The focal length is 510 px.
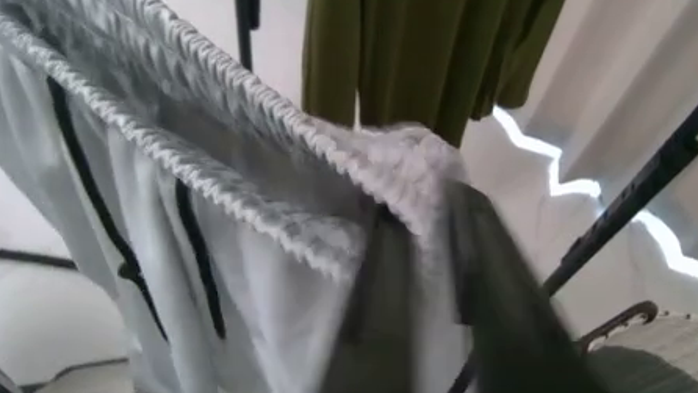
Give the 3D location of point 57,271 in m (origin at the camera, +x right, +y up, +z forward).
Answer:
(-0.622, -0.160, 1.120)

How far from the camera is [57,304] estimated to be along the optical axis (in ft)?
3.540

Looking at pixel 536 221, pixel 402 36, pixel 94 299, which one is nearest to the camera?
pixel 402 36

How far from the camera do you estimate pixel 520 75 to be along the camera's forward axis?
85.6 centimetres

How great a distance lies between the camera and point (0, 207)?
120.4 cm

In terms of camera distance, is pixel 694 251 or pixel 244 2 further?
pixel 694 251

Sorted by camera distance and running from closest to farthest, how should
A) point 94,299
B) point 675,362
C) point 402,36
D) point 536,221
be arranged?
point 402,36 → point 675,362 → point 94,299 → point 536,221

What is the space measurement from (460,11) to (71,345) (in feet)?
3.148

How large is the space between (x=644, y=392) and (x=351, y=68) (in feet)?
2.589

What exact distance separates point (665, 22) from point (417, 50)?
725 mm

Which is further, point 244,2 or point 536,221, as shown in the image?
point 536,221

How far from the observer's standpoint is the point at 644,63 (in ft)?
3.607

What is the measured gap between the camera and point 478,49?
2.395 feet

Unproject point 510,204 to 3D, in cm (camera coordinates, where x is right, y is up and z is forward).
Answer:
(44.6, -1.9, 136.8)

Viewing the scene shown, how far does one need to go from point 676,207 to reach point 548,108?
434mm

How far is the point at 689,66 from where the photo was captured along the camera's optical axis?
1063 mm

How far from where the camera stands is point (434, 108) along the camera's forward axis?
77.0 cm

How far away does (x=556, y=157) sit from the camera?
1459 millimetres

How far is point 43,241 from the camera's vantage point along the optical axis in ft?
3.818

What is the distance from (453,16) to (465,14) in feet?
0.203

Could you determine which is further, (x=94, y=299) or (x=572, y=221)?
(x=572, y=221)

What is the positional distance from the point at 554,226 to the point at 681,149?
85.5 centimetres

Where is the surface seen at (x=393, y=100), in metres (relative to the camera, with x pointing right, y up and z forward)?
(0.063, 0.135, 0.711)
